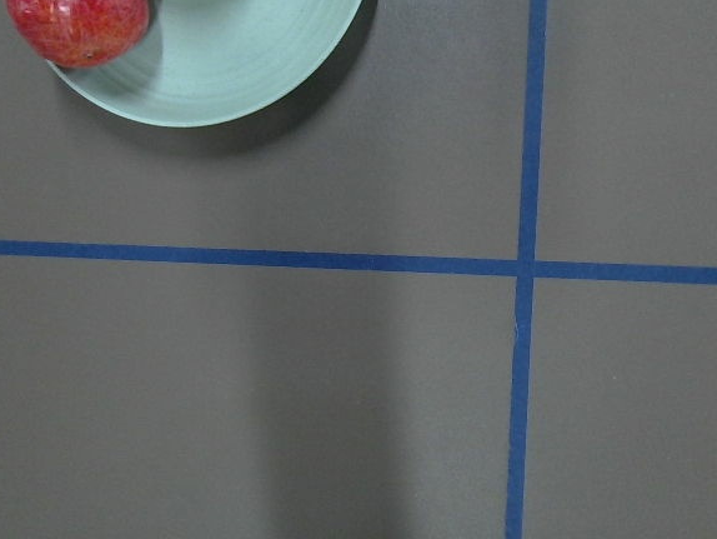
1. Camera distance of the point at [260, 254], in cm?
37.2 cm, roughly.
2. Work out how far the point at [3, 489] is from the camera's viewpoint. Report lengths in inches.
About 15.8 in.
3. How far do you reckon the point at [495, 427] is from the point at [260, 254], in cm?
roughly 18.3 cm
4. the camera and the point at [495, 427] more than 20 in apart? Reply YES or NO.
NO.
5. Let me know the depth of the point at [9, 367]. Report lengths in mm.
396 mm, roughly.
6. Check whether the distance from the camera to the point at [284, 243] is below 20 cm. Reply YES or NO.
NO.
